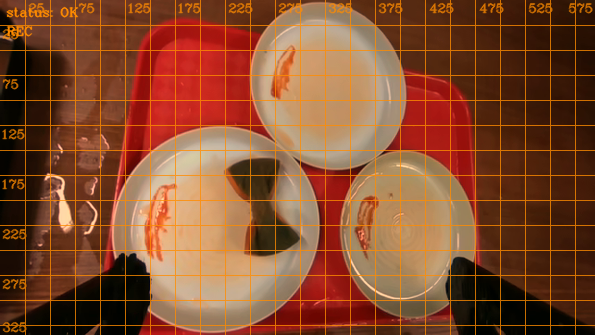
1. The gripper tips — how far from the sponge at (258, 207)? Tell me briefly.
About 189 mm.
